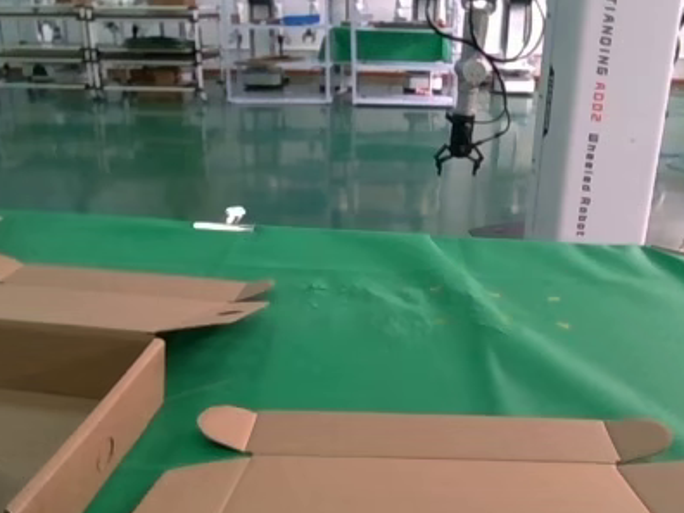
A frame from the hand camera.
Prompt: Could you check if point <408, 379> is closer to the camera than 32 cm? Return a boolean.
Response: False

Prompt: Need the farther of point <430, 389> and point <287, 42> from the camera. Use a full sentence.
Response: Comparing point <287, 42> and point <430, 389>, the more distant object is point <287, 42>.

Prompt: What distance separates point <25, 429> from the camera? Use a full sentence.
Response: The camera sees point <25, 429> at a depth of 49.5 cm.

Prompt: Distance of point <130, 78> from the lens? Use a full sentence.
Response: Seen from the camera, point <130, 78> lies at a depth of 602.3 cm.

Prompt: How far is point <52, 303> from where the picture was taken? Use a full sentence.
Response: Point <52, 303> sits 61.8 cm from the camera.

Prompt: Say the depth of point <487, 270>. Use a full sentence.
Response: The camera sees point <487, 270> at a depth of 79.7 cm.

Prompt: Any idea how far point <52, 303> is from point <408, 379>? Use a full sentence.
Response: The distance from point <52, 303> to point <408, 379> is 32.5 cm.

